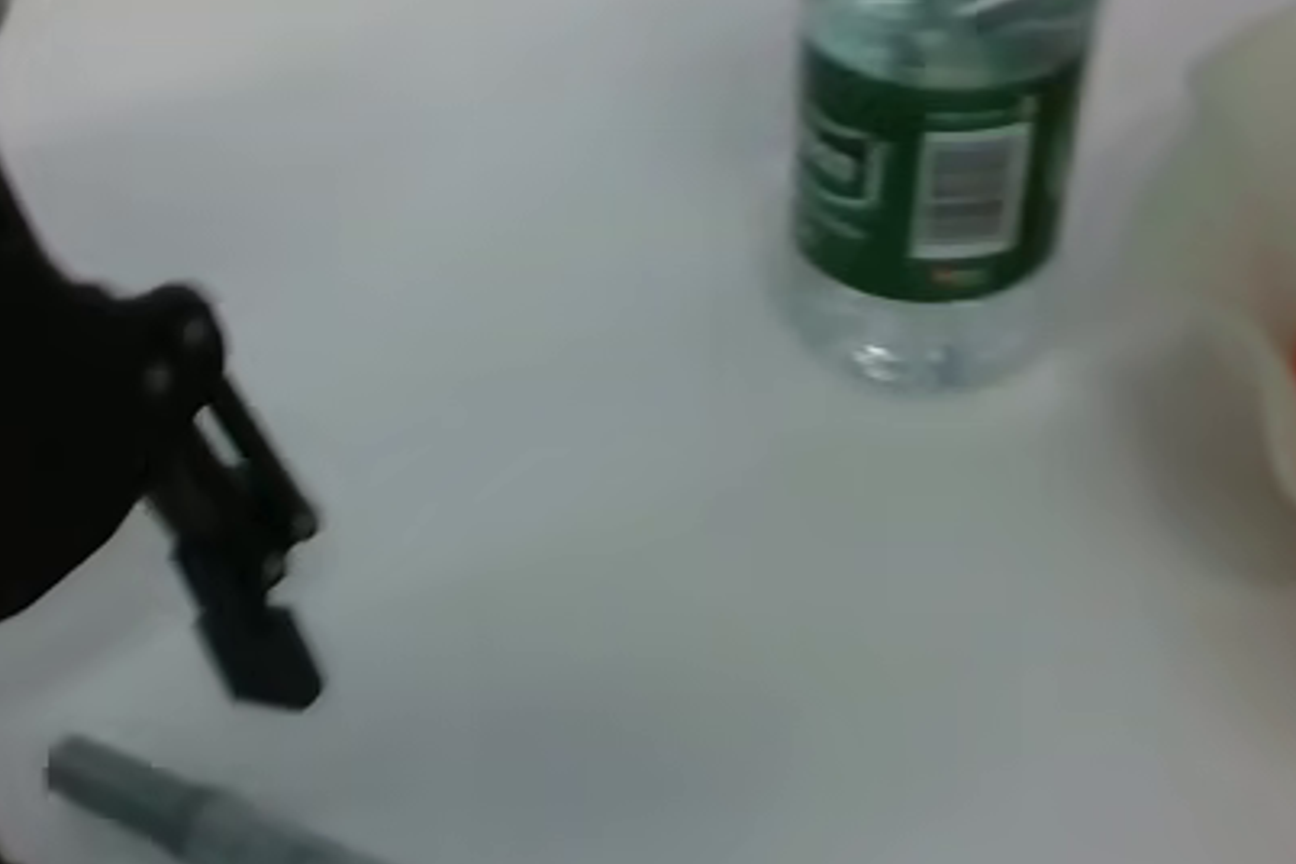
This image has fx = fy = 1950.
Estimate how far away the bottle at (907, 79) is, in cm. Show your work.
Physical size ~ 5.4 cm
Opposite edges: (801, 70), (1077, 94)
Size in pixels = sqrt((1077 - 801)**2 + (94 - 70)**2) = 277 px
Depth = focal length * physical size / size in pixels = 1950 * 5.4 / 277 = 38.0 cm
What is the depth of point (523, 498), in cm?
42.1
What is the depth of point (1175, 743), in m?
0.37
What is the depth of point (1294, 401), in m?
0.36
